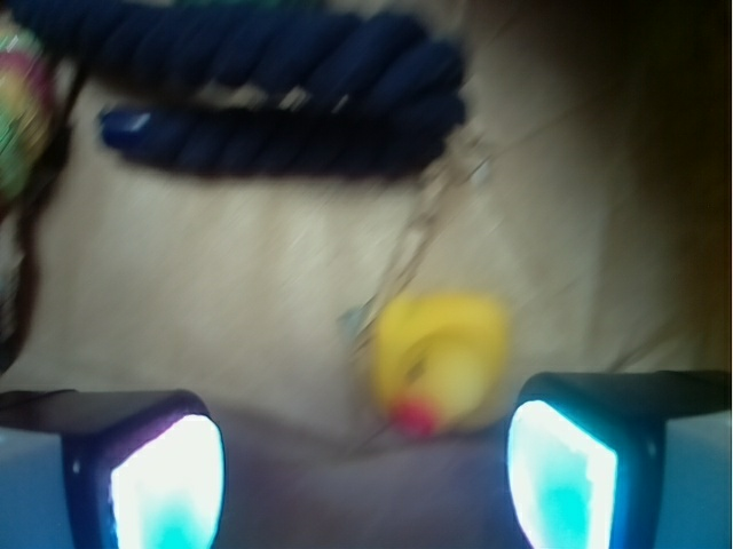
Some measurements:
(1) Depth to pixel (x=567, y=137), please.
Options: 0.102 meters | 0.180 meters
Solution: 0.102 meters
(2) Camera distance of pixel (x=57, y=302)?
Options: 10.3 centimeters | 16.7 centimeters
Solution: 10.3 centimeters
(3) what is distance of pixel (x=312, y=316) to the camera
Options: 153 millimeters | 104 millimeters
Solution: 104 millimeters
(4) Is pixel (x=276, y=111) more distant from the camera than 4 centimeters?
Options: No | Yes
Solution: Yes
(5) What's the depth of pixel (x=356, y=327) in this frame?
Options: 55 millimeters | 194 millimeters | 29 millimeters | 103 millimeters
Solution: 103 millimeters
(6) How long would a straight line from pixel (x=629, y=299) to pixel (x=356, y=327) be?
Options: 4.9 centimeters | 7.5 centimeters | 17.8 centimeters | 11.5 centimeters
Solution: 7.5 centimeters
